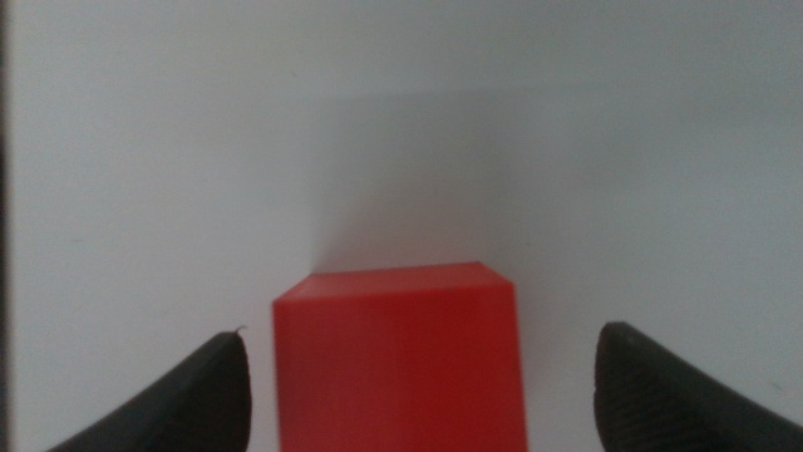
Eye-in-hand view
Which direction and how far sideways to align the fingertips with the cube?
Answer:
Left by 0.006 m
